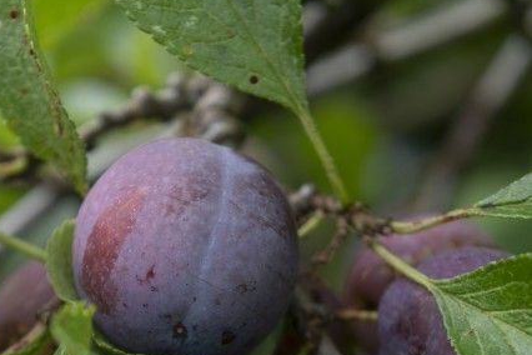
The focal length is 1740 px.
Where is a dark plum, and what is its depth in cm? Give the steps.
Location: (186, 250)
Opposite edges: (96, 185), (279, 320)
Span in pixels = √((279 - 96)² + (320 - 185)²) = 227 px
Physical span ≈ 4.0 cm
Distance from the camera = focal length × physical span / span in pixels = 1740 × 4.0 / 227 = 30.7 cm
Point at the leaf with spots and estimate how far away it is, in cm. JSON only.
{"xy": [24, 60], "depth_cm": 32.6}
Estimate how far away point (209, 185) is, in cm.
30.7
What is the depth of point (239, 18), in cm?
33.0
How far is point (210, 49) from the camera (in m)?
0.328
